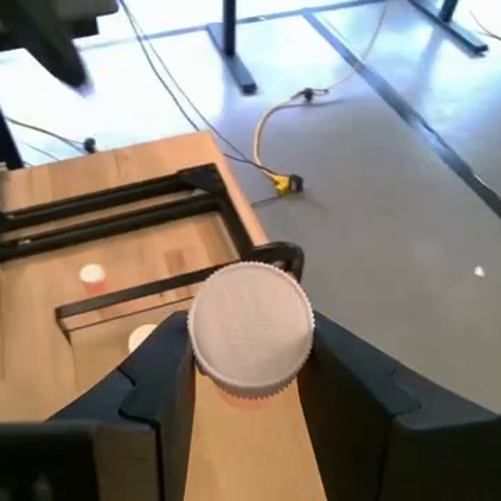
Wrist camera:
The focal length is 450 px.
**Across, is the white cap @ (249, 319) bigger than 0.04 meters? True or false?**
false

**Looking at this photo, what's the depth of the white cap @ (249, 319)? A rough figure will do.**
It's roughly 9 centimeters from the lens.

